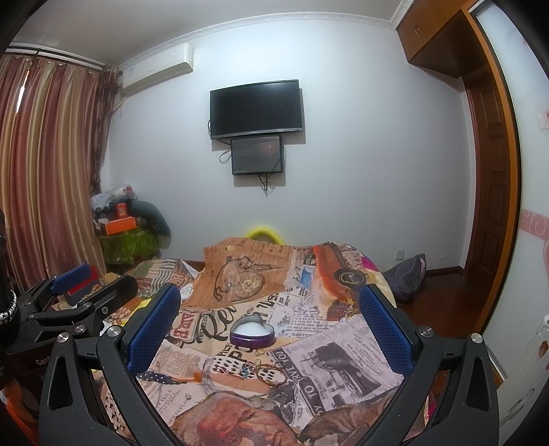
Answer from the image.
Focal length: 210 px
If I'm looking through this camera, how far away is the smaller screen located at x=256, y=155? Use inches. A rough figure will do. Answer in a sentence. The smaller screen located at x=256, y=155 lies at roughly 60 in from the camera.
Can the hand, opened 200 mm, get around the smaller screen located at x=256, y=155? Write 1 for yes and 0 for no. 0
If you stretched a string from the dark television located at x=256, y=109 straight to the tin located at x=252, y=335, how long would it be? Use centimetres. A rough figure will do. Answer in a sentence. Going straight from the dark television located at x=256, y=109 to the tin located at x=252, y=335 covers 152 cm.
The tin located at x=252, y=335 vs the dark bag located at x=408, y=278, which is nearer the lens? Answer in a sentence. The nearer to the camera, of the tin located at x=252, y=335 and the dark bag located at x=408, y=278, is the tin.
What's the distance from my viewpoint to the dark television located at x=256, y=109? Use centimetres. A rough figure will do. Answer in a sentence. The z-distance from the camera to the dark television located at x=256, y=109 is 144 cm.
